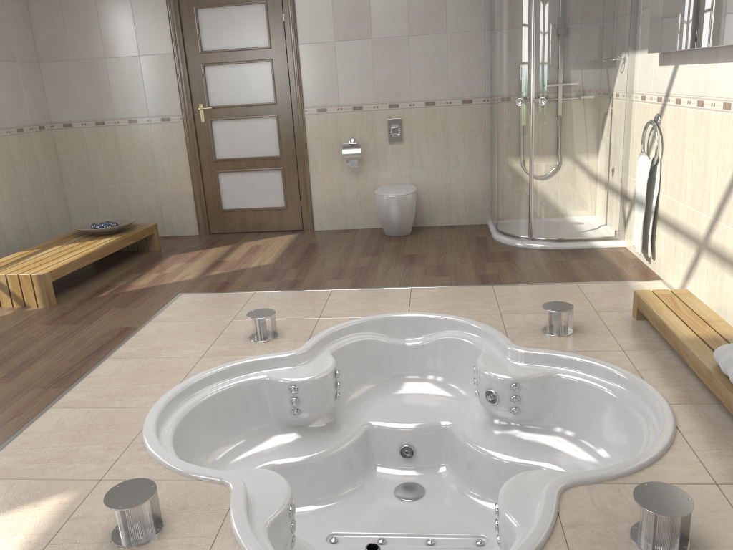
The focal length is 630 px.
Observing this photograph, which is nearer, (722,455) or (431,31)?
(722,455)

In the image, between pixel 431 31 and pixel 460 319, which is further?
pixel 431 31

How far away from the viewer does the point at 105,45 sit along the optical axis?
17.6ft

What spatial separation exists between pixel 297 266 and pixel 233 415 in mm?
1773

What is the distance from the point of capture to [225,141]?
555 centimetres

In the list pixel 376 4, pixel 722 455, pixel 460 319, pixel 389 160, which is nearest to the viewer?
pixel 722 455

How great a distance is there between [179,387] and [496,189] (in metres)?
3.10

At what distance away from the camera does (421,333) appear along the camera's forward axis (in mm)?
3470

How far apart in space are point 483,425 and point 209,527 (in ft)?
5.12

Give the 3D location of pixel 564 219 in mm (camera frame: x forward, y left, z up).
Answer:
(4564, -1423, 399)

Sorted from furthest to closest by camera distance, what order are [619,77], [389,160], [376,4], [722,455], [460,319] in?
[389,160] → [376,4] → [619,77] → [460,319] → [722,455]

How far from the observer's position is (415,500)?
2.97m

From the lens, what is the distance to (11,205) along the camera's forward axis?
199 inches

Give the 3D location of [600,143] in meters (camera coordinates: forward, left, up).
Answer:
(4.39, -1.62, 0.91)

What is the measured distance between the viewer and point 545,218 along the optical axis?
4597mm

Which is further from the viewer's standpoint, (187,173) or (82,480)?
(187,173)

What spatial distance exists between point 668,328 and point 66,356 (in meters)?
2.90

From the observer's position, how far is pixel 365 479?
3129mm

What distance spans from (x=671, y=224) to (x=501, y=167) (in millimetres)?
1463

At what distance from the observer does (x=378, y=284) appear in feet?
13.3

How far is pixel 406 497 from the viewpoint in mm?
2985

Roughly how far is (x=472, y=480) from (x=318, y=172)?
3.28m

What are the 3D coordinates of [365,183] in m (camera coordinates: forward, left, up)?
(5.51, 0.01, 0.79)
